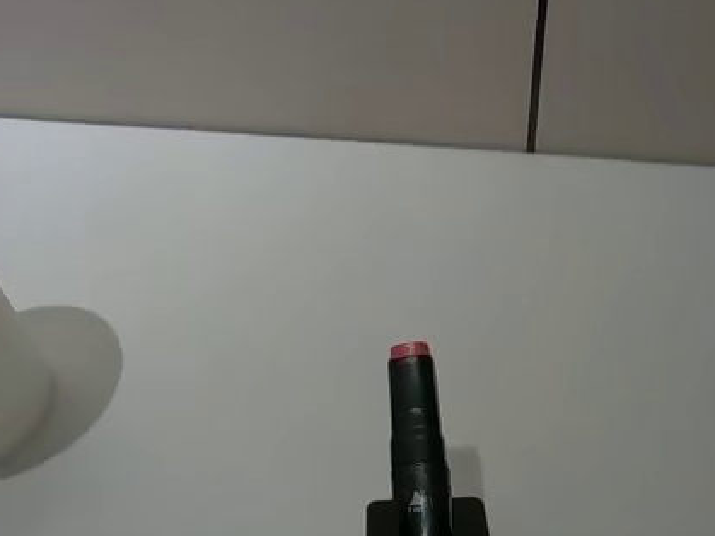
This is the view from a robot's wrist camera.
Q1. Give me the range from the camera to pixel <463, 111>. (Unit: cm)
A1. Around 37.9 centimeters

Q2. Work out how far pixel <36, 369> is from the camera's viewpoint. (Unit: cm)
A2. Around 28.2 centimeters

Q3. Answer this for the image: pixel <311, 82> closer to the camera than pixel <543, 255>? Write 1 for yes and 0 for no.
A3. 0

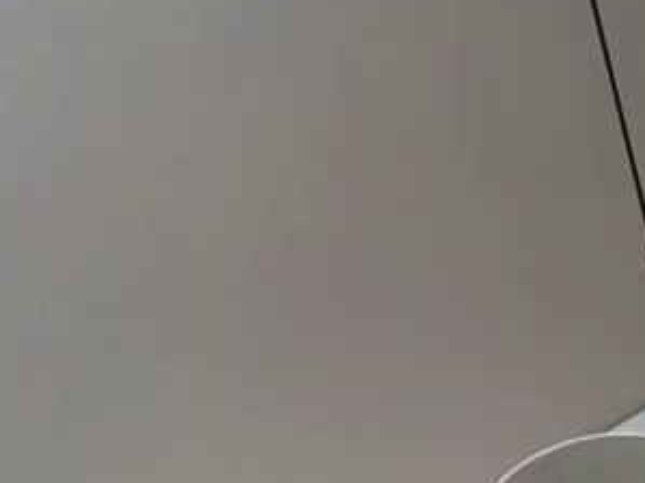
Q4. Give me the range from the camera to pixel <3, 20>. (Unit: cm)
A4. Around 42.2 centimeters

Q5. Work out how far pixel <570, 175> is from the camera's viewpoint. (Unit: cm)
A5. Around 53.5 centimeters

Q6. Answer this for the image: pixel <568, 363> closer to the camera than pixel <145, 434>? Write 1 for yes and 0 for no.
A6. 0

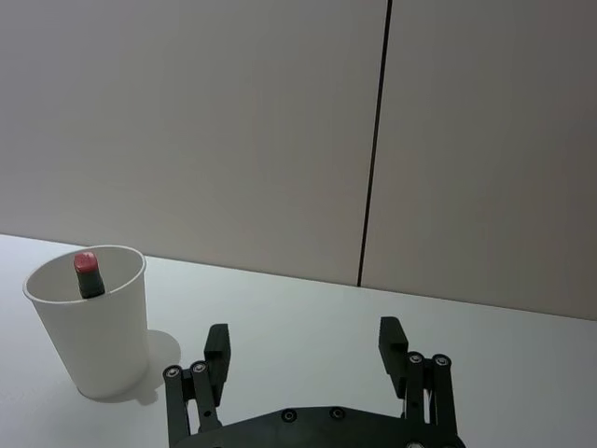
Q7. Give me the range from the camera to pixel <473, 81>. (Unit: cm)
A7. Around 36.1 centimeters

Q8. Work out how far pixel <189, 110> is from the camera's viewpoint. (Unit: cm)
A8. Around 43.8 centimeters

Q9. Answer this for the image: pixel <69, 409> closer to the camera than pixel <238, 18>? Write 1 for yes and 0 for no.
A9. 1

